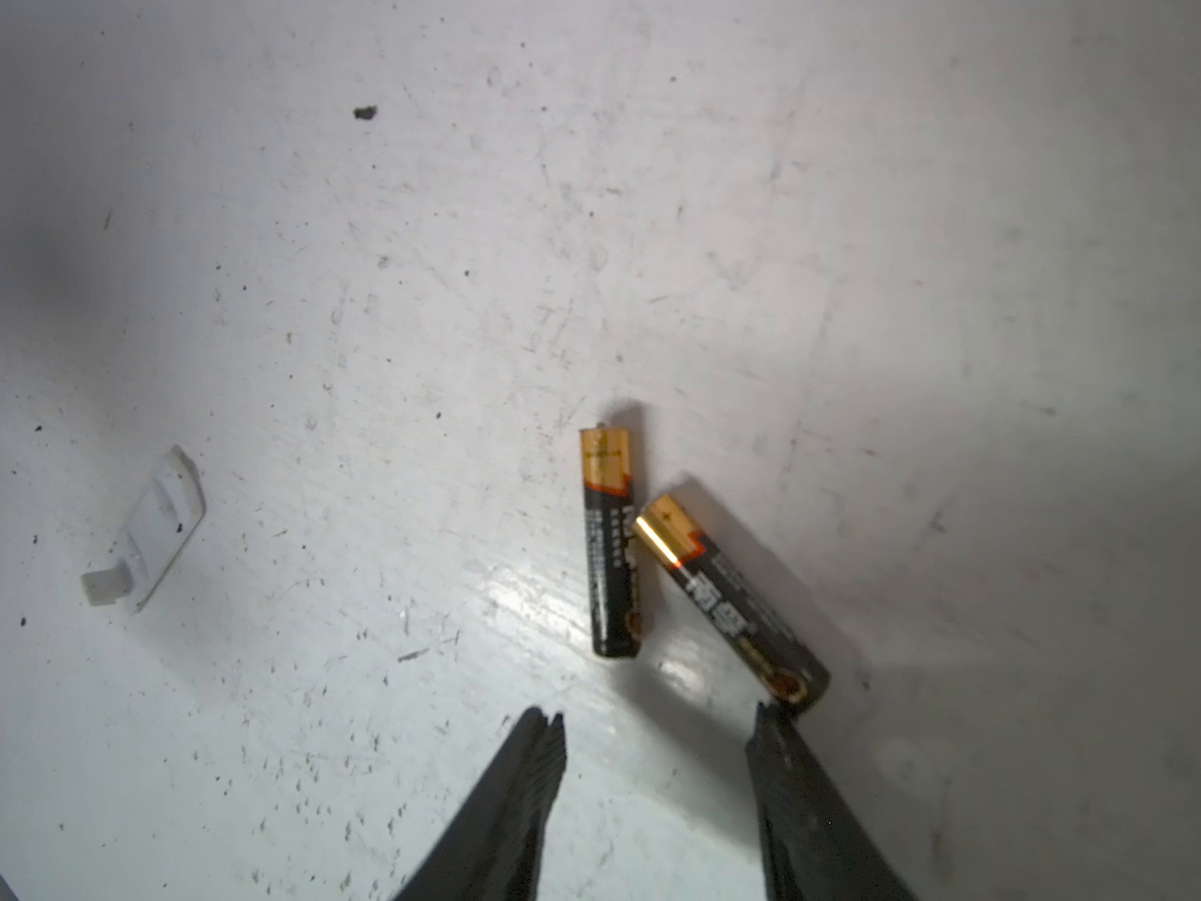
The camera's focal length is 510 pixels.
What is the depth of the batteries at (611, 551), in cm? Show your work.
Physical size ≈ 4.3 cm
Edges: (604, 425), (617, 658)
Size in the image = sqrt((617 - 604)^2 + (658 - 425)^2) = 233 px
Depth = focal length * physical size / size in the image = 510 * 4.3 / 233 = 9.4 cm
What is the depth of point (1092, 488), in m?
0.078
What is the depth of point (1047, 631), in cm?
8.0
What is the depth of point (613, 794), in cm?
11.0
